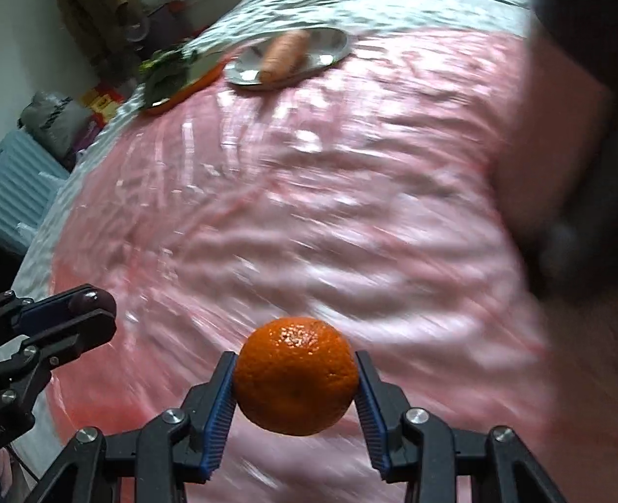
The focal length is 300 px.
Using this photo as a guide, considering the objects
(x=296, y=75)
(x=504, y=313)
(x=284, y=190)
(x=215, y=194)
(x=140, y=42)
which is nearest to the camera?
(x=504, y=313)

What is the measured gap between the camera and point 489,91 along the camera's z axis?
0.24 metres

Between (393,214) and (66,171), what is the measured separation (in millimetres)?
1615

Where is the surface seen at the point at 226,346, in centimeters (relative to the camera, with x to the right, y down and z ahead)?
(-5.3, 6.0, 18.1)

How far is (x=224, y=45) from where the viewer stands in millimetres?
483

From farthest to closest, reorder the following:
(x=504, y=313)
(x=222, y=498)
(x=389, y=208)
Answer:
(x=389, y=208) → (x=504, y=313) → (x=222, y=498)

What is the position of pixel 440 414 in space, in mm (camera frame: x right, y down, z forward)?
(69, 82, 128)

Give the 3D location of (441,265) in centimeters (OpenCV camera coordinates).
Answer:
(8.1, 0.7, 17.3)

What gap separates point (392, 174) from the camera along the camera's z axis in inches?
8.61

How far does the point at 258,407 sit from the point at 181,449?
0.107 feet

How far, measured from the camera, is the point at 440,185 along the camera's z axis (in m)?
0.21

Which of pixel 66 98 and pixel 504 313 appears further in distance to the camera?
pixel 66 98

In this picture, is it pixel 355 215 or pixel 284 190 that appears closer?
pixel 355 215

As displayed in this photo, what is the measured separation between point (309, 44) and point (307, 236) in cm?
37.8

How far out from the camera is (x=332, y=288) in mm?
183

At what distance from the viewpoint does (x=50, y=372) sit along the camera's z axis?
91 millimetres

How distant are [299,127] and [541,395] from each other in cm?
28.7

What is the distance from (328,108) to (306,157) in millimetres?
70

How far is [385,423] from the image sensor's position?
0.07 meters

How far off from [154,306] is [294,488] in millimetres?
177

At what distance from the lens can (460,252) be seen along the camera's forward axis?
0.18 metres

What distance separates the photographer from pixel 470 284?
163 mm

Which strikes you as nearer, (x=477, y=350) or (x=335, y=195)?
(x=477, y=350)
